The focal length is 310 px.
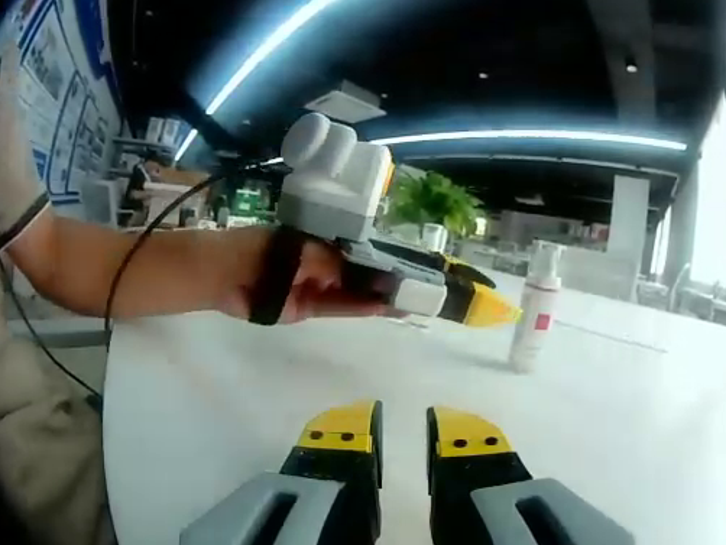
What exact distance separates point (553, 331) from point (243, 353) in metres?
0.41

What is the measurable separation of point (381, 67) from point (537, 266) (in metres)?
3.34

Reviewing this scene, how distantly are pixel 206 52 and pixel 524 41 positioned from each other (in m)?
3.49

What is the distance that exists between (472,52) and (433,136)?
1802 mm

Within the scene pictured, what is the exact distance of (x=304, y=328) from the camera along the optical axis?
0.32 metres

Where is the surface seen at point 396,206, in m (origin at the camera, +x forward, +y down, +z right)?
(0.939, -0.208, 0.104)

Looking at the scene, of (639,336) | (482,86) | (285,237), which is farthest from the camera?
(482,86)

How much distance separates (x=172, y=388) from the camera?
0.16m

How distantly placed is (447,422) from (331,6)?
293.9 cm

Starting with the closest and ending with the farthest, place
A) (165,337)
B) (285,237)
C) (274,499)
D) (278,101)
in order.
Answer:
(274,499) → (285,237) → (165,337) → (278,101)

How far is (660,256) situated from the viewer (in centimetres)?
315.9

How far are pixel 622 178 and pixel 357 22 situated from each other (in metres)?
4.32

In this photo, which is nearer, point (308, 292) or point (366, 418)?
point (366, 418)

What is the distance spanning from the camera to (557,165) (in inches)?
152.68

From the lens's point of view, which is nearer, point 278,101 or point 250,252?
point 250,252

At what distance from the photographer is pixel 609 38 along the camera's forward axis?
1.19 meters

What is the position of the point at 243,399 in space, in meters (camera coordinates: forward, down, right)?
(0.172, 0.080, -0.078)

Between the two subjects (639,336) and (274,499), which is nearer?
(274,499)

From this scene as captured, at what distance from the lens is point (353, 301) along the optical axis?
0.669 ft

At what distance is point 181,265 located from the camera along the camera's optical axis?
0.19m

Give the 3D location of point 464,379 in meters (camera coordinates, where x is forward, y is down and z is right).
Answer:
(0.237, 0.091, 0.083)

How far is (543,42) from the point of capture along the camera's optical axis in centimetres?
163.4

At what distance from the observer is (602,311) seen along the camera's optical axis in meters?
0.58
